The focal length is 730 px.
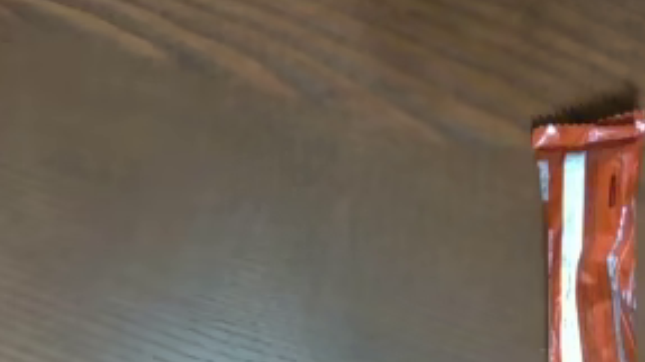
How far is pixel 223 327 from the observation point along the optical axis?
0.354 meters

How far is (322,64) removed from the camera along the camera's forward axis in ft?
1.169

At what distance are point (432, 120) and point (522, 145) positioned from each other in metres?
0.045

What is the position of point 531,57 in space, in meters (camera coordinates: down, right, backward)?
(-0.058, 0.100, -0.352)

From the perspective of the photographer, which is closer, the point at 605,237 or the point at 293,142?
the point at 605,237

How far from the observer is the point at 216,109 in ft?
1.175

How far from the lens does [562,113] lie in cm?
35.0

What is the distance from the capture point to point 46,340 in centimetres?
35.8

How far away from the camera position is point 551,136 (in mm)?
341

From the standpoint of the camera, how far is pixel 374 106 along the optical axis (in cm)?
35.4

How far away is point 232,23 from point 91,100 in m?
0.076

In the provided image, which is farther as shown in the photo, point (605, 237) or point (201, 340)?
point (201, 340)

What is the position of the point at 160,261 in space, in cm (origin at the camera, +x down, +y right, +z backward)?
(4.0, -7.7, -35.7)

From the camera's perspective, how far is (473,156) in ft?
1.152

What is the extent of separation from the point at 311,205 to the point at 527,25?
13.4 cm

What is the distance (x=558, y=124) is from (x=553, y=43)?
0.130 ft

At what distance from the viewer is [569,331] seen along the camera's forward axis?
0.330 metres

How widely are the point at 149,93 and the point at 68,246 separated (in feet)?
0.273

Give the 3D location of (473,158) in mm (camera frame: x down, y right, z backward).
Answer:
(-10, 73, -351)

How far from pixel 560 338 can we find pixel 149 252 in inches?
7.91
